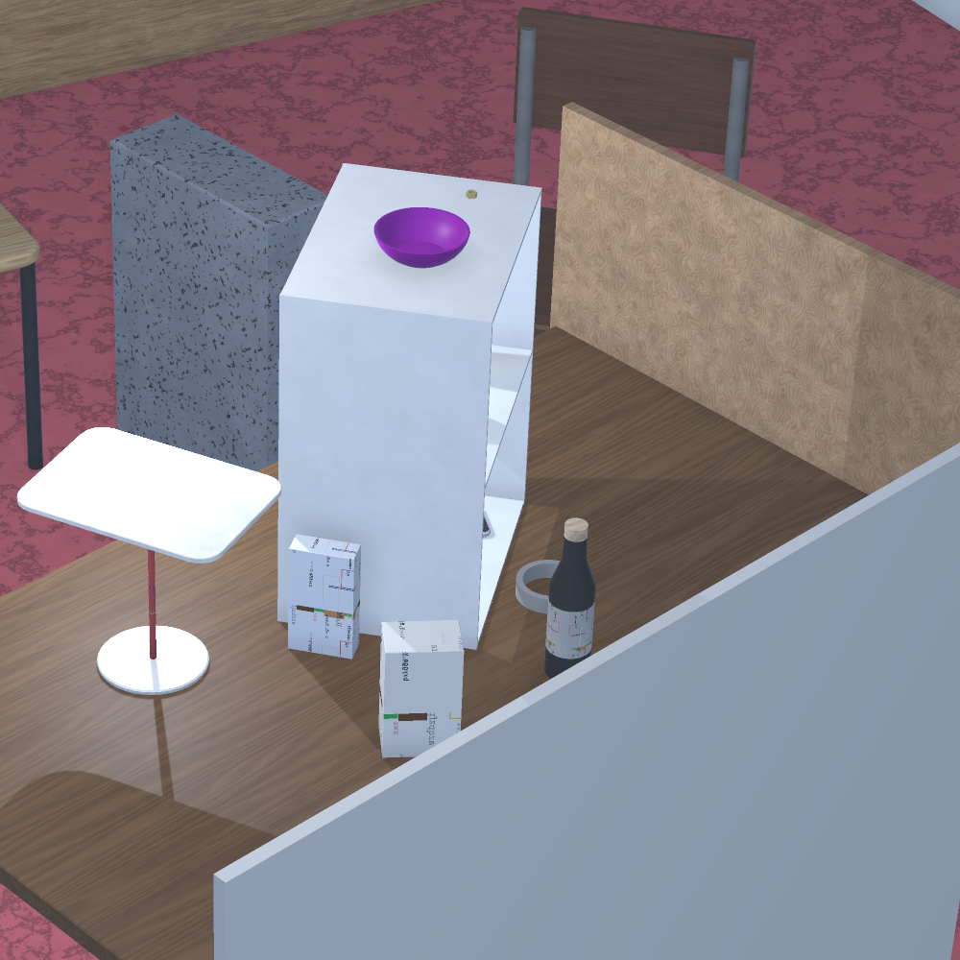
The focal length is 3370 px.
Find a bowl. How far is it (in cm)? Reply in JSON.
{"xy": [421, 236], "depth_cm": 433.7}
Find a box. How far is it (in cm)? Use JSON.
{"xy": [420, 685], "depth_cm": 420.0}
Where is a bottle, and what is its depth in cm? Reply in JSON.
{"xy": [570, 604], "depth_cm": 433.3}
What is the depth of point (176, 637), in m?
4.440
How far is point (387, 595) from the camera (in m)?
4.436
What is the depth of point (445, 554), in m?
4.383
